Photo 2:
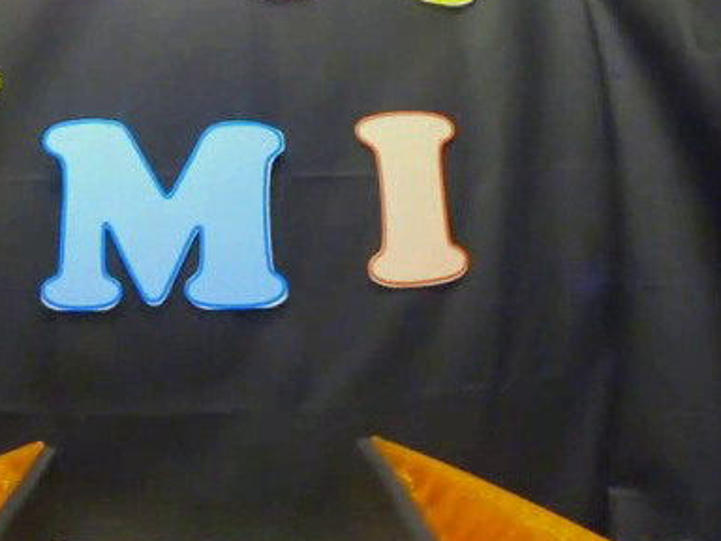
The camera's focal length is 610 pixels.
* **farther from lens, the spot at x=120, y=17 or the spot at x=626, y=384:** The spot at x=626, y=384.
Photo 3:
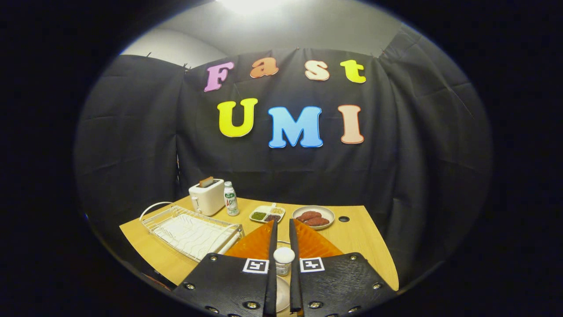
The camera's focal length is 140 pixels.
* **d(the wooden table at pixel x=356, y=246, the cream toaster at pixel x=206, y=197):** 68 cm.
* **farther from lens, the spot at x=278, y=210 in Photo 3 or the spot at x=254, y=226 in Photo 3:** The spot at x=278, y=210 in Photo 3.
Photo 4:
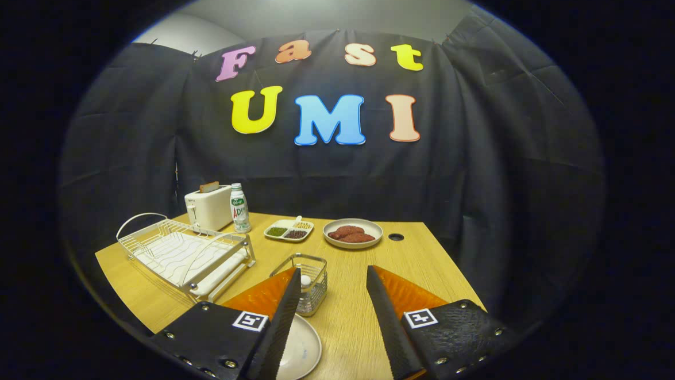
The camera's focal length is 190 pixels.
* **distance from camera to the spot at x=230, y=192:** 68 cm.
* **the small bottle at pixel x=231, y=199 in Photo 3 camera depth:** 63 cm.
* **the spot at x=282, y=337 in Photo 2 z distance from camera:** 87 cm.
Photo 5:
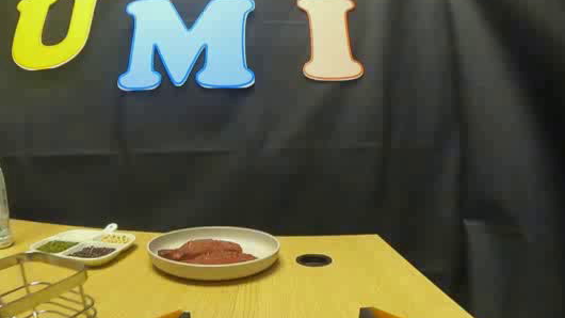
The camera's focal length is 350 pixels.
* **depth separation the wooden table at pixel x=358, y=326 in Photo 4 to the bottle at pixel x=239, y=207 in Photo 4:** 36 cm.
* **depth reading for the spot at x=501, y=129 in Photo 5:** 70 cm.
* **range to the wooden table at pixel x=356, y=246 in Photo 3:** 39 cm.
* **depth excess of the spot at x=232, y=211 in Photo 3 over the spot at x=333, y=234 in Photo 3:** 14 cm.
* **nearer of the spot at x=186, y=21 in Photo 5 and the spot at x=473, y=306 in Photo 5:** The spot at x=473, y=306 in Photo 5.
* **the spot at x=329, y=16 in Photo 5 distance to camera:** 88 cm.
